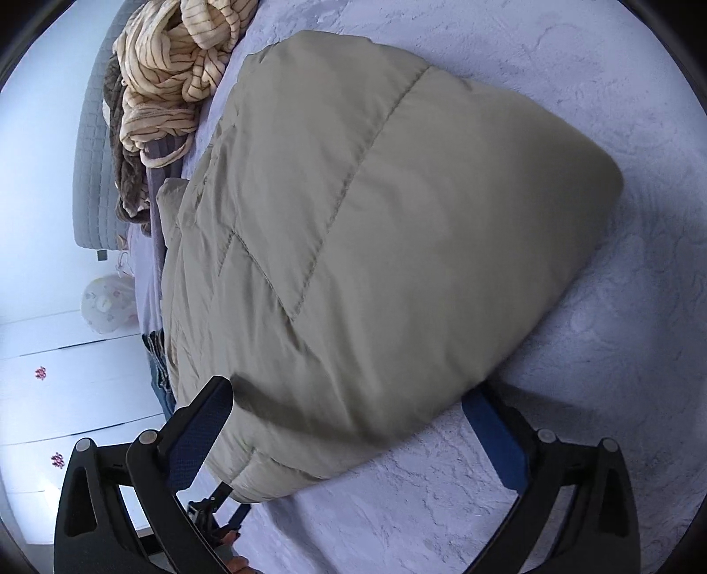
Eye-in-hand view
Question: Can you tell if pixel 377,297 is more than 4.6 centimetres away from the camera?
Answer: Yes.

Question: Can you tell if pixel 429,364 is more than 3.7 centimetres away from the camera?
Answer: Yes.

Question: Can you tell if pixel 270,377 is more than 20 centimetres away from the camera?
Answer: No.

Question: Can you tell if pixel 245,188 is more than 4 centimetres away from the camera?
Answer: Yes.

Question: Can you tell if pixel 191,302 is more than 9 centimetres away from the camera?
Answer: Yes.

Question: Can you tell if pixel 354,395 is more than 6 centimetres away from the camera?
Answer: Yes.

